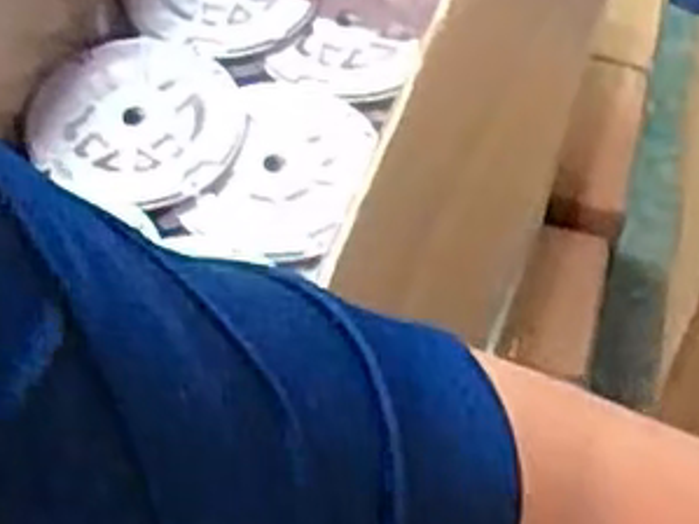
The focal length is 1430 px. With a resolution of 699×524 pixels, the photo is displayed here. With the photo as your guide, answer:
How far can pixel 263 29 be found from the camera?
3.172ft

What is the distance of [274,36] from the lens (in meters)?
0.966

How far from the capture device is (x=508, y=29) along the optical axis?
78.9cm

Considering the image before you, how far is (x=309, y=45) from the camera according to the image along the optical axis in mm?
968

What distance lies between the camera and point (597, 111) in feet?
3.222

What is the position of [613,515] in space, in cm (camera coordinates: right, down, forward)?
(5.9, 5.7, 32.7)

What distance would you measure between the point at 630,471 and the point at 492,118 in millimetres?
451

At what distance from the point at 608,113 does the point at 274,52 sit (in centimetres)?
23.5

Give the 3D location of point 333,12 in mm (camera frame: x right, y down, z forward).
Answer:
(-12, -178, 1008)

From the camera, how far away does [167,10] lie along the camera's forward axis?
0.974 meters

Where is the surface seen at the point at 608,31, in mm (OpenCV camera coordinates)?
(193, -172, 1057)

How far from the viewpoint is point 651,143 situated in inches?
66.38

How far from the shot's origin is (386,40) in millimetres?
988

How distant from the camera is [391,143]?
742 millimetres
